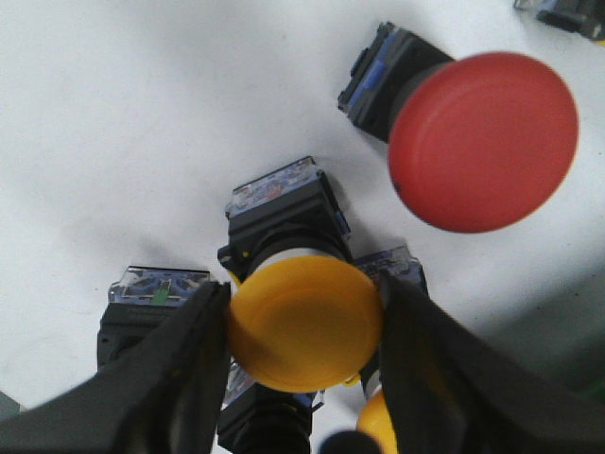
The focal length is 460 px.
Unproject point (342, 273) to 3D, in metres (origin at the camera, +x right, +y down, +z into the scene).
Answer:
(0.009, 0.016, 0.110)

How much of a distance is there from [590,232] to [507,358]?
13.9 centimetres

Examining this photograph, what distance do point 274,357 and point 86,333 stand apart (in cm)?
12.5

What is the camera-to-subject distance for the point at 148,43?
0.153 meters

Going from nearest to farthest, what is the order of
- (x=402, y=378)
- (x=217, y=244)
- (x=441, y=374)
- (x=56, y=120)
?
(x=441, y=374) < (x=402, y=378) < (x=56, y=120) < (x=217, y=244)

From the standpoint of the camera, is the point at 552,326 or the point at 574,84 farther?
the point at 552,326

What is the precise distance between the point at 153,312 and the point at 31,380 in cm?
9.0

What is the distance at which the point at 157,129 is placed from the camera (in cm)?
16.5

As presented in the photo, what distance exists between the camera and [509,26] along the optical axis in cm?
15.7

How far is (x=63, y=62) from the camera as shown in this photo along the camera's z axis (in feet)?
0.504

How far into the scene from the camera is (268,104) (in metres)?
0.163

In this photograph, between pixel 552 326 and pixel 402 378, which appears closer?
pixel 402 378

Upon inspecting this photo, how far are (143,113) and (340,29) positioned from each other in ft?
0.241

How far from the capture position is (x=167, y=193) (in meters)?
0.175

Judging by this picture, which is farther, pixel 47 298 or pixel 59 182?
pixel 47 298

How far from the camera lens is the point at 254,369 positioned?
0.366ft

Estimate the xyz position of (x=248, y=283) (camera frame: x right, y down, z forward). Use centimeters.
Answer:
(-1.3, 1.8, 10.9)

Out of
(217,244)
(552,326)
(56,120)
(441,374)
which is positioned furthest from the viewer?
(552,326)

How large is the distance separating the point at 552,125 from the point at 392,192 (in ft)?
0.297

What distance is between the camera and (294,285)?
0.106m

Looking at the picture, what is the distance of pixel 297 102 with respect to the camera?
0.164 metres

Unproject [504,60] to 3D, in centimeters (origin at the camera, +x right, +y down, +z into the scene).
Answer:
(3.8, -2.8, 8.8)
